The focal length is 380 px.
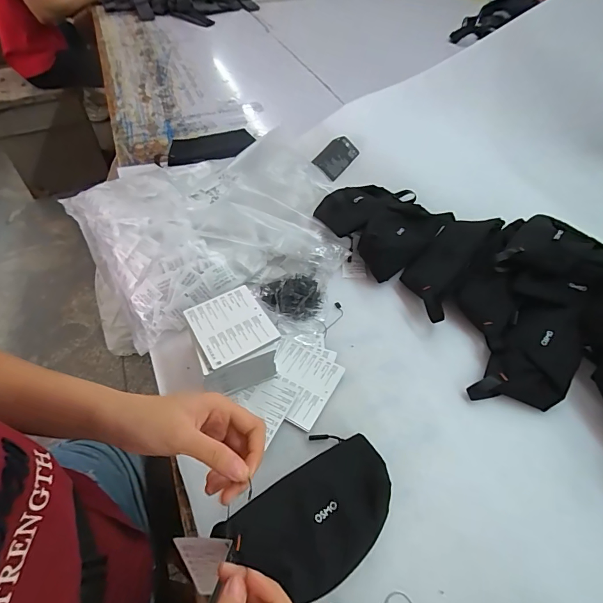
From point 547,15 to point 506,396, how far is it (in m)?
0.793

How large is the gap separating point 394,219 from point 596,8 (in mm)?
584

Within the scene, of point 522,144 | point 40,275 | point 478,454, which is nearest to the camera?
point 478,454

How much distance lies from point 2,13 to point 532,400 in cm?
220.5

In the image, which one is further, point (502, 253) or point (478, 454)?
point (502, 253)

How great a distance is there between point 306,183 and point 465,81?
0.544 m

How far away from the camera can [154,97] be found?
3.416ft

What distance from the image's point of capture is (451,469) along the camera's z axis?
1.486 ft

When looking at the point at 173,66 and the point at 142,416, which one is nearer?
the point at 142,416

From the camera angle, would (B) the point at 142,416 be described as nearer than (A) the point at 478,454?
Yes

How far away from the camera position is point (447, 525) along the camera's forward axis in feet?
1.366

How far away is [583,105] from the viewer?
0.896m

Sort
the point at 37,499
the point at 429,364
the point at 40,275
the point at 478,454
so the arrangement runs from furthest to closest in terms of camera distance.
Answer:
the point at 40,275 > the point at 429,364 > the point at 478,454 > the point at 37,499

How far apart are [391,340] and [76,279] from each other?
4.602 feet

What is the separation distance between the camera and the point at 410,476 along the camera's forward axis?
44.7cm

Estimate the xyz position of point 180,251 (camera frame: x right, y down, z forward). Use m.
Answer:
(-0.180, -0.074, 0.556)

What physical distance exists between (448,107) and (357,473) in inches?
38.51

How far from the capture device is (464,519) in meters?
0.421

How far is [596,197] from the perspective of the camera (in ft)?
3.213

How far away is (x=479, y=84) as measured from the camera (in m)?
0.943

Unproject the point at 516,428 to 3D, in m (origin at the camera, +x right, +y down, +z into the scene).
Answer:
(0.270, 0.159, 0.485)

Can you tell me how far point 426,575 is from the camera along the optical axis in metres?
0.384

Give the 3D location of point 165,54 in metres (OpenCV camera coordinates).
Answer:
(-0.462, -0.837, 1.262)
